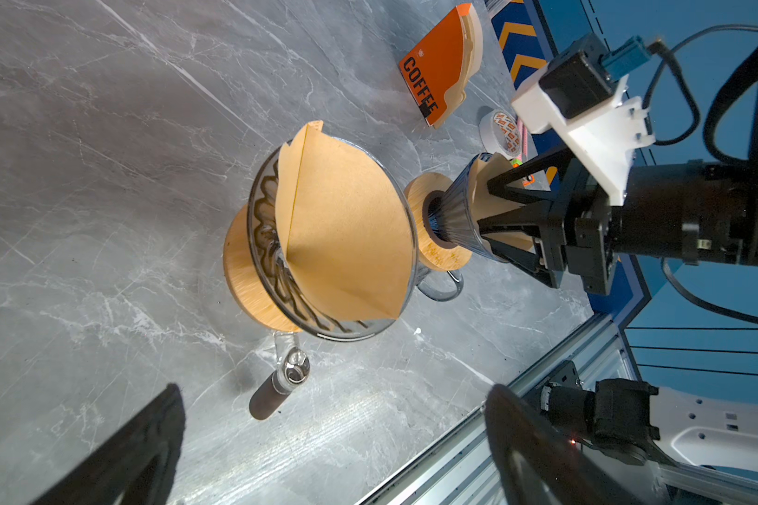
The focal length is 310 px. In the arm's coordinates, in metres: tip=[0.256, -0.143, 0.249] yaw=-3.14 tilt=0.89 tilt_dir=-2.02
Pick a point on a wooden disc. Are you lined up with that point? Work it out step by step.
Wooden disc: at (244, 282)
Going straight down, the gripper lands at: (212, 355)
Error right in the image: about -0.004 m
Error up in the image: about 0.048 m
Image right, in the arm's axes = (cos(yaw), sin(yaw)) = (cos(-3.14), sin(-3.14)) = (-1.000, -0.002)
Image up, in the arm's axes = (-sin(yaw), cos(yaw)) = (0.002, -1.000)
Move = error right * image right + error up * image up = -0.004 * (-1.000, -0.002) + 0.048 * (0.002, -1.000) = (0.004, -0.048) m
New position = tip + move = (0.256, -0.143) + (0.004, -0.048) = (0.260, -0.191) m
Length of the move = sqrt(0.004^2 + (-0.048)^2) = 0.048 m
Lined up (within 0.02 m)? 0.048 >= 0.02, so no
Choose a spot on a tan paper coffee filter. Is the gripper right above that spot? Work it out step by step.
Tan paper coffee filter: at (343, 222)
Going straight down, the gripper lands at: (212, 355)
Error right in the image: about 0.041 m
Error up in the image: about 0.079 m
Image right, in the arm's axes = (cos(yaw), sin(yaw)) = (cos(-3.14), sin(-3.14)) = (-1.000, -0.002)
Image up, in the arm's axes = (-sin(yaw), cos(yaw)) = (0.002, -1.000)
Move = error right * image right + error up * image up = 0.041 * (-1.000, -0.002) + 0.079 * (0.002, -1.000) = (-0.041, -0.079) m
New position = tip + move = (0.256, -0.143) + (-0.041, -0.079) = (0.215, -0.222) m
Length of the move = sqrt((-0.041)^2 + (-0.079)^2) = 0.089 m
Lined up (within 0.02 m)? 0.089 >= 0.02, so no
